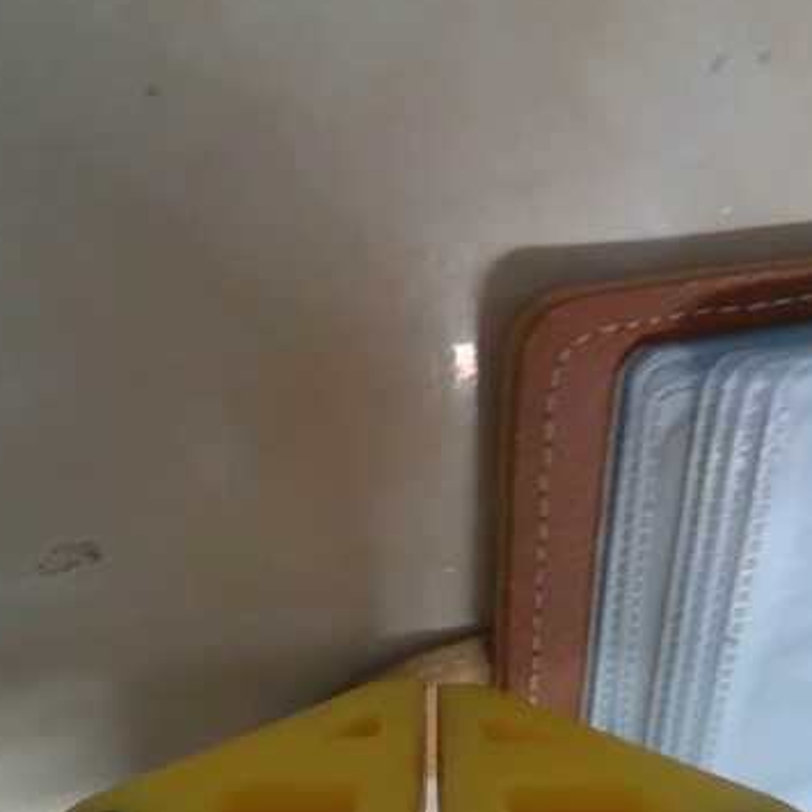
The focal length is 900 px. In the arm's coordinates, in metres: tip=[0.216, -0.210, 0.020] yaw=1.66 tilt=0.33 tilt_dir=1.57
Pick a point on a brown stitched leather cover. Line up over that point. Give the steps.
Brown stitched leather cover: at (570, 348)
Spot straight below the gripper: (408, 667)
Error right in the picture ≈ 0.014 m
Error up in the picture ≈ 0.039 m
Picture right, in the arm's axes = (cos(yaw), sin(yaw)) = (cos(1.66), sin(1.66)) = (-0.089, 0.996)
Picture up, in the arm's axes = (-sin(yaw), cos(yaw)) = (-0.996, -0.089)
Move = error right * picture right + error up * picture up = 0.014 * (-0.089, 0.996) + 0.039 * (-0.996, -0.089) = (-0.040, 0.010) m
Target = tip + move = (0.216, -0.210) + (-0.040, 0.010) = (0.176, -0.200) m
Distance to move = sqrt((-0.040)^2 + 0.010^2) = 0.041 m
Lined up before moving (within 0.02 m)? 0.041 >= 0.02, so no
